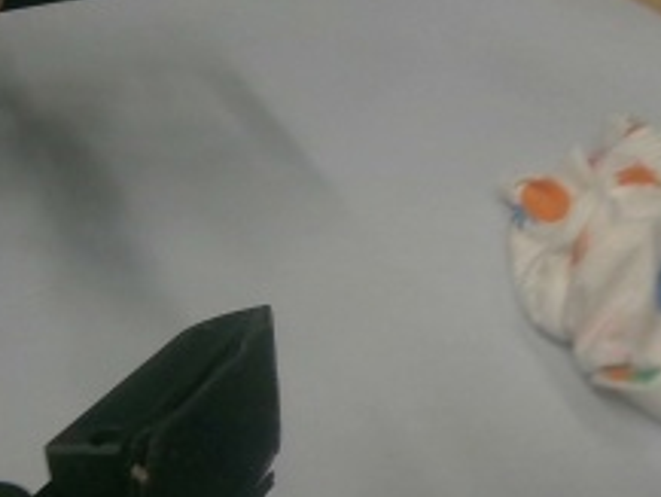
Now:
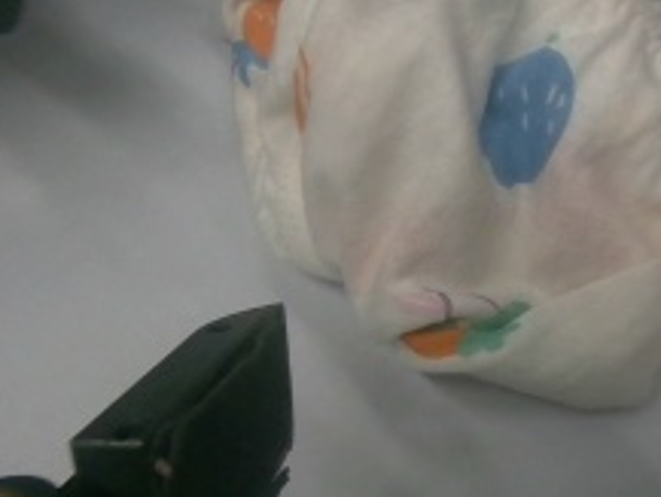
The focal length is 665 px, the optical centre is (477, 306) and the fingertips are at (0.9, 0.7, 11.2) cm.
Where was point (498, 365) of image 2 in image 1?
[645, 391]
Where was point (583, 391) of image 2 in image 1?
out of view
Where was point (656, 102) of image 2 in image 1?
out of view
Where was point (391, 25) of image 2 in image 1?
[628, 229]
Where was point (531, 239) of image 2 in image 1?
out of view
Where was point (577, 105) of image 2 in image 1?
out of view
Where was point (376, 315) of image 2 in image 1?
[589, 355]
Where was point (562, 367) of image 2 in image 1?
out of view
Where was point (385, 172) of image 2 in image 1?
[610, 291]
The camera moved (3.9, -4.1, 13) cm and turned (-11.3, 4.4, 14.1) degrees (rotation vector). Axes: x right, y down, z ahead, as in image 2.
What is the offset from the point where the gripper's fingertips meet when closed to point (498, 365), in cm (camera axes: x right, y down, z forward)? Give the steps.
In image 1: (645, 391)
Lens distortion: small
Without the rotation = (645, 391) rotated by (11.3, -4.4, -14.1) degrees = (591, 224)
Shift in y = 224 - 365 = -141 px
Pixels from centre = 224 - 306 = -82 px
Depth = (focal length * move down - pixels from centre * move ahead) / shift = (665 * (-4.1) - (-82) * 13) / (-141) = (-2726.5 - (-1066)) / (-141) = -1660.5 / (-141) = 11.8 cm
Right of the camera = (x - centre x) * depth / focal length = (498 - 477) * 11.8 / 665 = 0.4 cm
Down from the camera = (y - centre y) * depth / focal length = (365 - 306) * 11.8 / 665 = 1.0 cm
From the fingertips = (right, down, depth) - fingertips = (0.4, 1.0, 11.8) - (0.9, 0.7, 11.2) = (-0.5, 0.3, 0.6) cm
Would closing now pinch that exact spot? yes
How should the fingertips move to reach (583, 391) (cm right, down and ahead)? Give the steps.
In image 1: out of view, so can't triangulate
Depth ≈ 12.3 cm
Right of the camera = (x - centre x) * depth / focal length = (583 - 477) * 12.3 / 665 = 2.0 cm
Down from the camera = (y - centre y) * depth / focal length = (391 - 306) * 12.3 / 665 = 1.6 cm
From the fingertips = (right, down, depth) - fingertips = (2.0, 1.6, 12.3) - (0.9, 0.7, 11.2) = (1.1, 0.9, 1.1) cm
Would closing now pinch that exact spot? maybe
